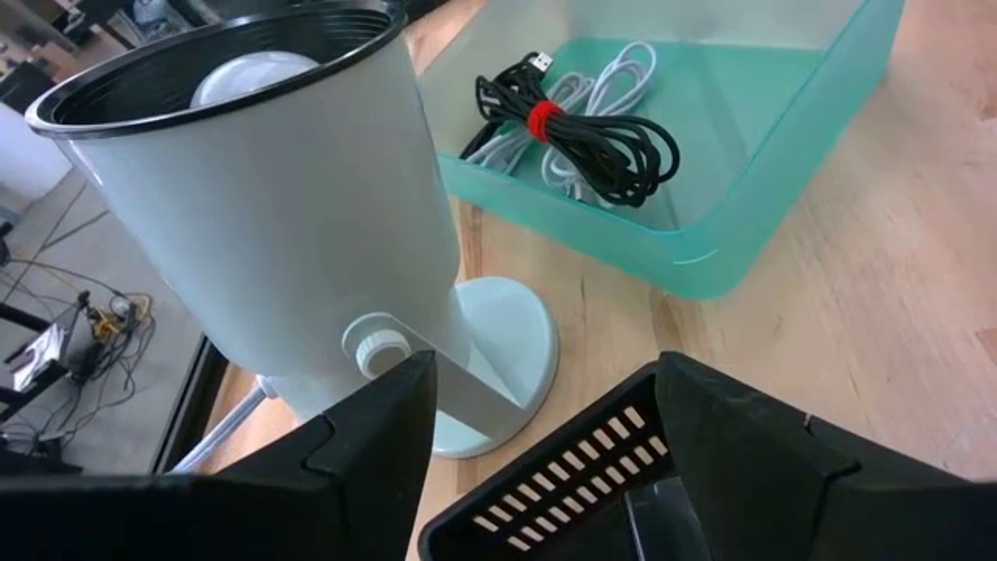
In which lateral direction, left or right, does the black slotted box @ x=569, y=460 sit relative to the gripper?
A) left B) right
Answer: B
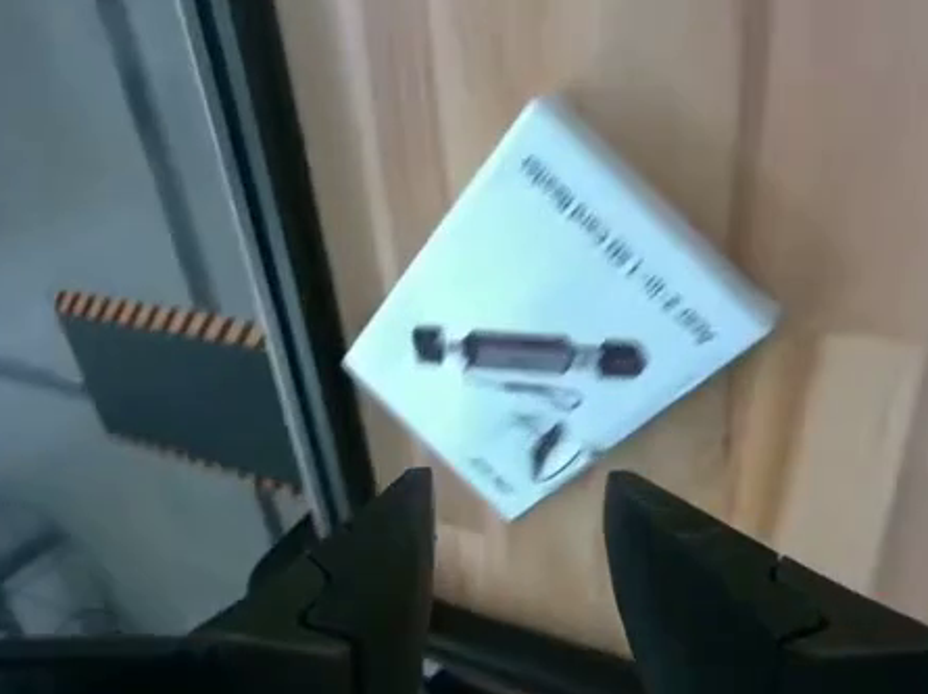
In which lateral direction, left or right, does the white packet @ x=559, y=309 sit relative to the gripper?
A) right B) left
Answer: A
